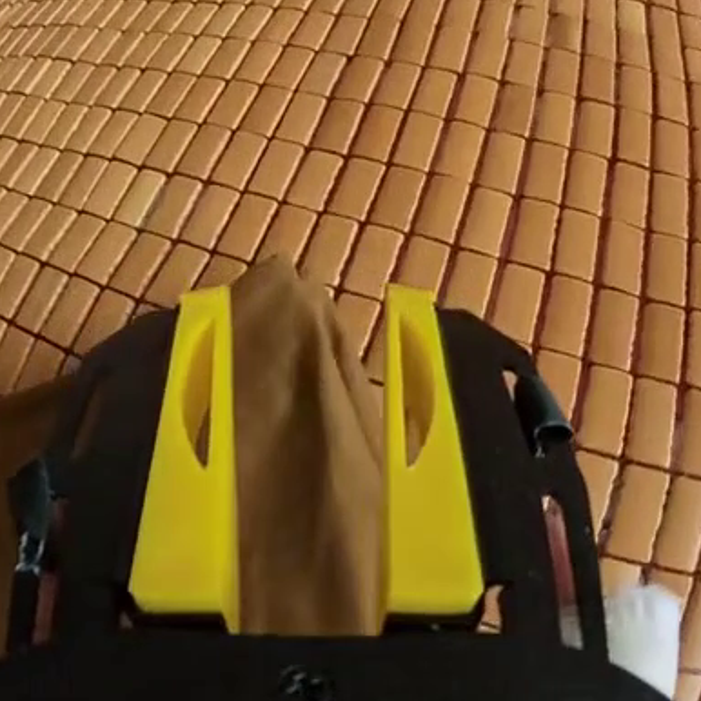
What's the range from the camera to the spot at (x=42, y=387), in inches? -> 9.4 inches from the camera.
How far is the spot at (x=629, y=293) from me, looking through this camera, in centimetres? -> Roughly 23.2 centimetres.
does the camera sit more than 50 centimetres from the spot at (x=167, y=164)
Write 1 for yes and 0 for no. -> 0
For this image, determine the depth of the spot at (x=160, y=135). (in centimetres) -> Estimated at 29.3 centimetres.
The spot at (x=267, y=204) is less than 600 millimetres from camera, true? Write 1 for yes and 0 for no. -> 1
